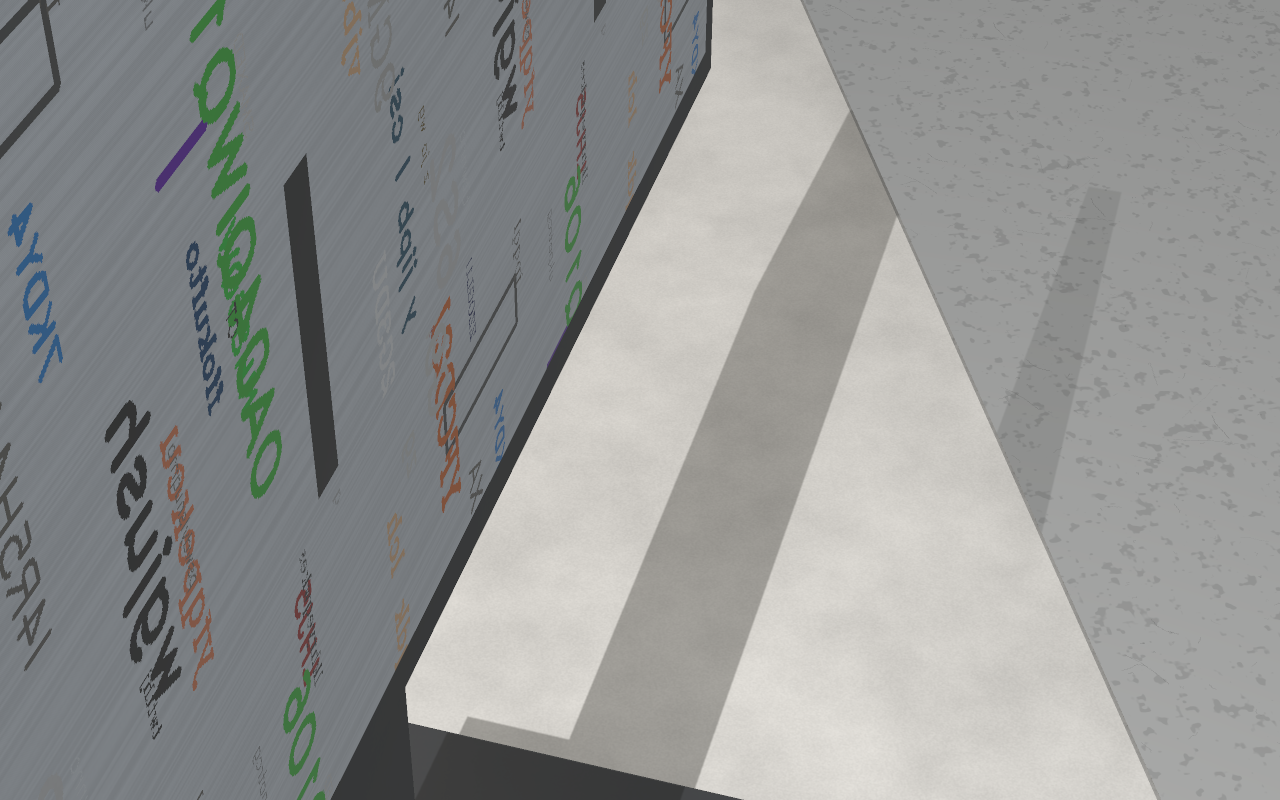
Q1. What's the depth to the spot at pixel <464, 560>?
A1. About 20.8 inches from the camera.

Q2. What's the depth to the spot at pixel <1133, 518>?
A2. About 64.4 inches from the camera.

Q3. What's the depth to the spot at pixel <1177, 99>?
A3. About 80.0 inches from the camera.

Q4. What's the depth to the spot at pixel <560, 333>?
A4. About 22.5 inches from the camera.

